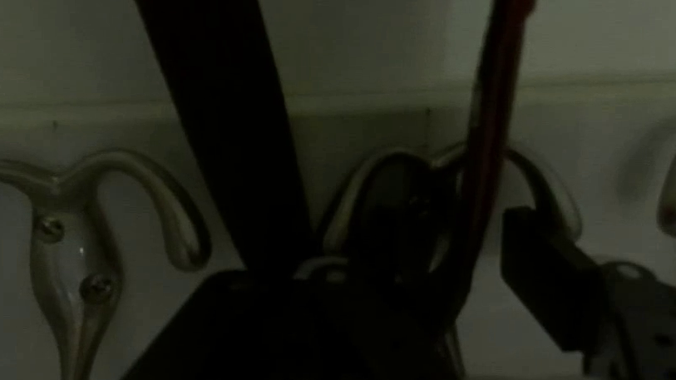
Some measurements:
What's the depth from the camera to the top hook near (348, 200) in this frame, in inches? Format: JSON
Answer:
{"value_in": 6.1}
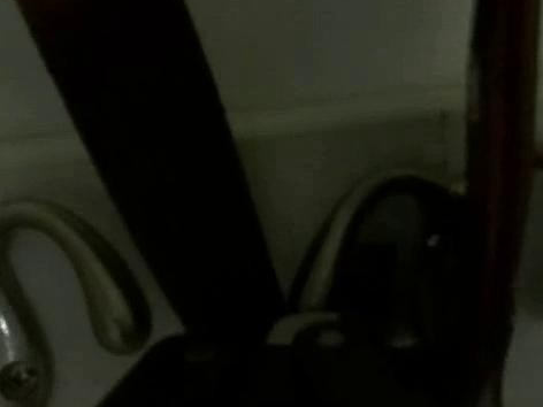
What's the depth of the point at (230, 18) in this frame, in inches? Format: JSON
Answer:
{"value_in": 6.9}
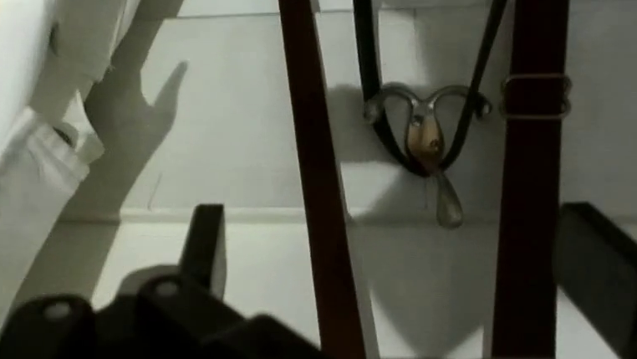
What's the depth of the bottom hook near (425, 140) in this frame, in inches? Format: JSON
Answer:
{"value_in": 13.5}
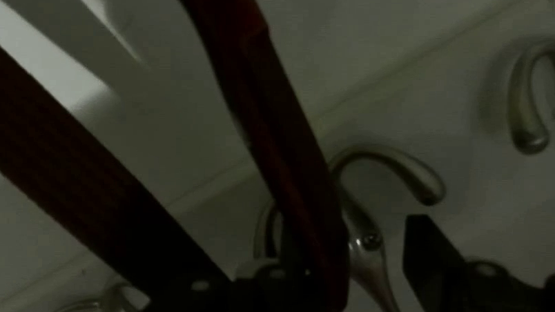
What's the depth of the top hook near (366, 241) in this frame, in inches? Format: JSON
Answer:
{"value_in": 7.2}
